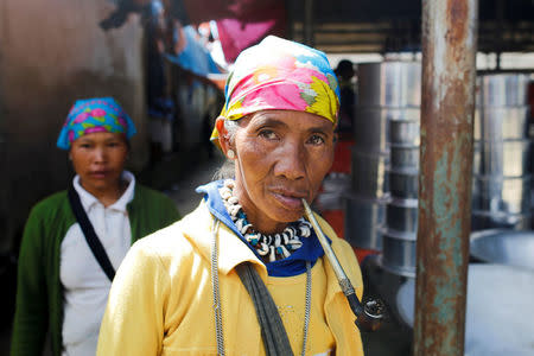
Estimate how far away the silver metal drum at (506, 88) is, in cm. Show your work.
Opposite edges: (477, 89), (527, 89)
Physical span ≈ 35.7 cm
Apparent span = 527 - 477 = 50 px
Focal length ≈ 470 px
Distance = focal length · physical span / apparent span = 470 · 35.7 / 50 = 335.6 cm
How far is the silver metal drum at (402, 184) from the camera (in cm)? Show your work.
Opposite edges: (389, 184), (418, 184)
Physical span ≈ 17.3 cm
Apparent span = 418 - 389 = 29 px
Distance = focal length · physical span / apparent span = 470 · 17.3 / 29 = 280.4 cm
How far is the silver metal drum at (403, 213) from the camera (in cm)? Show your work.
Opposite edges: (402, 198), (402, 232)
Physical span ≈ 20.0 cm
Apparent span = 232 - 198 = 34 px
Distance = focal length · physical span / apparent span = 470 · 20.0 / 34 = 276.5 cm
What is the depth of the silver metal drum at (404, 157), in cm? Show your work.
Opposite edges: (389, 157), (419, 157)
Physical span ≈ 17.6 cm
Apparent span = 419 - 389 = 30 px
Distance = focal length · physical span / apparent span = 470 · 17.6 / 30 = 275.7 cm
